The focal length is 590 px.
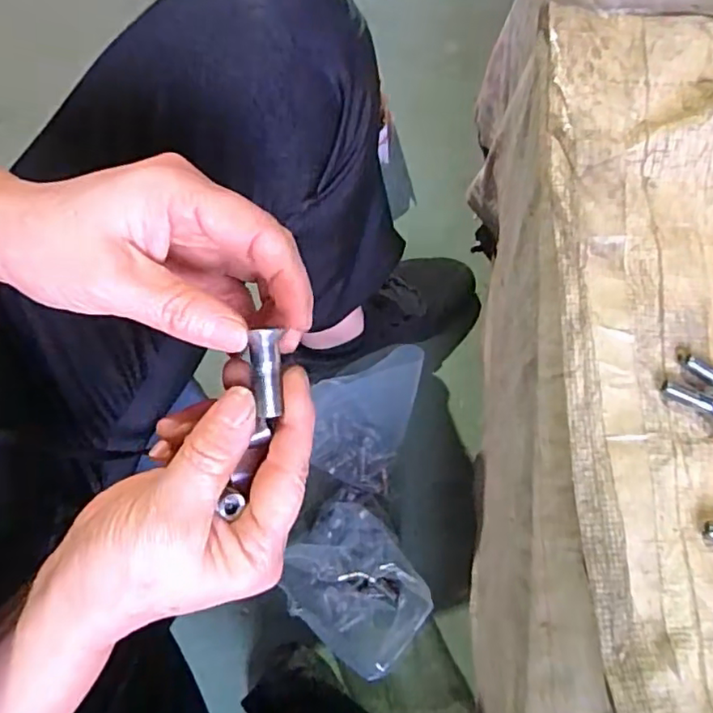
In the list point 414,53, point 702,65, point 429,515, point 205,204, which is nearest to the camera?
point 205,204

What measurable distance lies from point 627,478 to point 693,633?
0.294 feet

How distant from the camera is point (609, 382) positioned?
0.359 meters

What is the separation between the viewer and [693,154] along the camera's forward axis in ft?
1.242

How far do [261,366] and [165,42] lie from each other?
0.642ft

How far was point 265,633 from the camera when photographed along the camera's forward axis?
64.5cm

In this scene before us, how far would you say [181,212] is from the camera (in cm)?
21.1

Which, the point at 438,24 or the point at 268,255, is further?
the point at 438,24

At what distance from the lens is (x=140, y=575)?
0.699 ft

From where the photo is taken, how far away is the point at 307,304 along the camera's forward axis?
0.727 feet

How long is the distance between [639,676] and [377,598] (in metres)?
0.338

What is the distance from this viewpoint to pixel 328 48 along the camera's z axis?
30.3cm

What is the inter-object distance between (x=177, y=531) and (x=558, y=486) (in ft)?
0.817

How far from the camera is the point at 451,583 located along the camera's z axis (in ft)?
2.151

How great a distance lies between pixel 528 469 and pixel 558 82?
0.890 ft

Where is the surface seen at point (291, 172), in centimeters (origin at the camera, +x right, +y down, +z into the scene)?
(-3.7, -10.5, 33.0)

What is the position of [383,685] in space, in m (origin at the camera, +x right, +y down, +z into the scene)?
(0.029, 0.350, 0.641)

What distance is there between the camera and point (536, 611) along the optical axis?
0.377m

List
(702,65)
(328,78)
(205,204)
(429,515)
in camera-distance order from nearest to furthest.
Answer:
1. (205,204)
2. (328,78)
3. (702,65)
4. (429,515)

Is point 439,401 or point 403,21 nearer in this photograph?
point 439,401

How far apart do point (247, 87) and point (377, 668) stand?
0.434m

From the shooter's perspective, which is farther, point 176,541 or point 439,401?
point 439,401

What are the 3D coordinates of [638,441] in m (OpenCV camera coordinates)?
(0.170, 0.051, 0.351)
